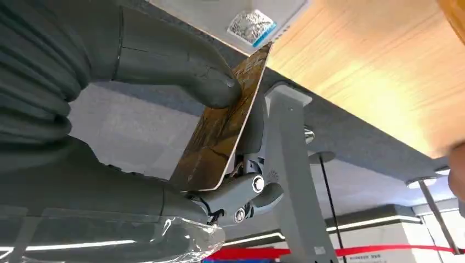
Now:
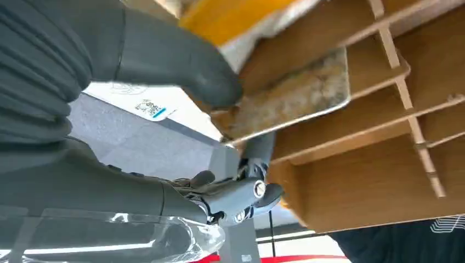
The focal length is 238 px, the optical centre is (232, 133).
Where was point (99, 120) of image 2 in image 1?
[151, 122]
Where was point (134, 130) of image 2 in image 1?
[184, 128]
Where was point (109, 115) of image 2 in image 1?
[160, 116]
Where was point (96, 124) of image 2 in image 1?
[148, 126]
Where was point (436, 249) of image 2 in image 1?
out of view
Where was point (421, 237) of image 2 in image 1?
out of view
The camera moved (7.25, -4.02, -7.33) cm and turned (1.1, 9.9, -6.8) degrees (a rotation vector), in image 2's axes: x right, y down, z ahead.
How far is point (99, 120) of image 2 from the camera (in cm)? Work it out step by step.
Same point in image 1: (151, 122)
Lens distortion: small
Without the rotation = (151, 122) rotated by (-1.1, -9.9, 6.8) degrees = (104, 113)
Disparity in y = 113 - 120 = -7 px, too small to triangulate
Depth: about 163.8 cm
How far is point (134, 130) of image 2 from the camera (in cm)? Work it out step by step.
Same point in image 1: (184, 128)
Lens distortion: small
Without the rotation = (184, 128) rotated by (-1.1, -9.9, 6.8) degrees = (140, 124)
Disparity in x = 140 - 134 = 6 px, too small to triangulate
Depth: about 177.6 cm
